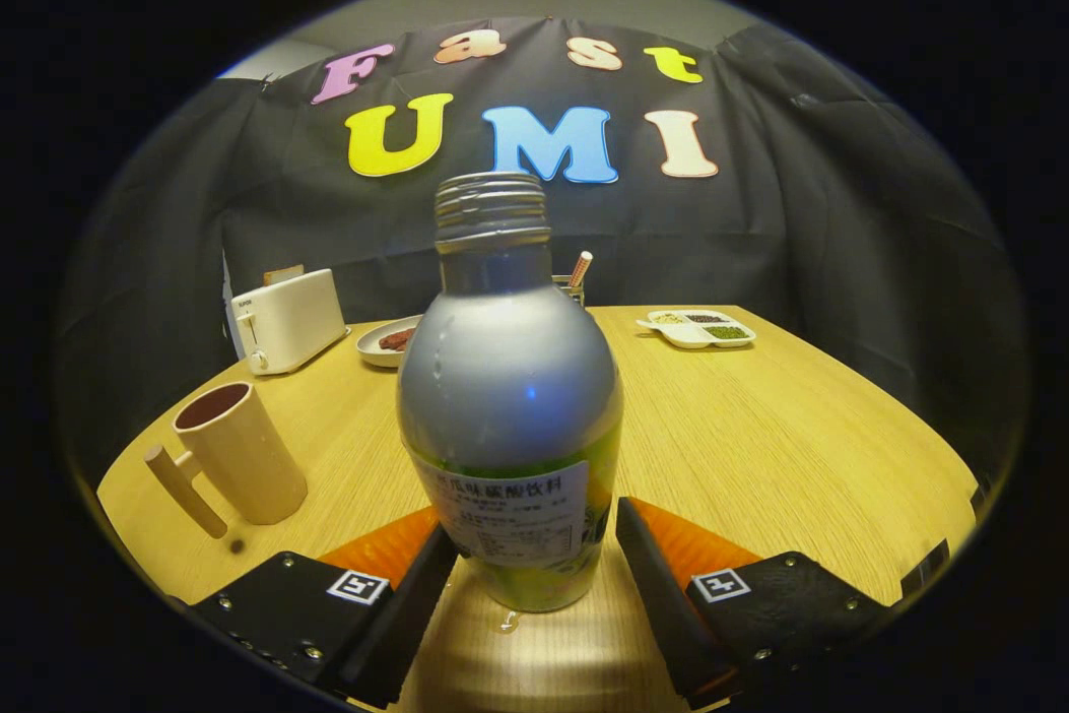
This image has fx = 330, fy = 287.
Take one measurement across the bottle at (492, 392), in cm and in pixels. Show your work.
True size ~ 5.8 cm
Opposite edges: (398, 392), (621, 392)
Size in pixels = 621 - 398 = 223 px
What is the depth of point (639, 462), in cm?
23.1
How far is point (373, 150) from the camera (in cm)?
58.5
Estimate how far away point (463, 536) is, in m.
0.094
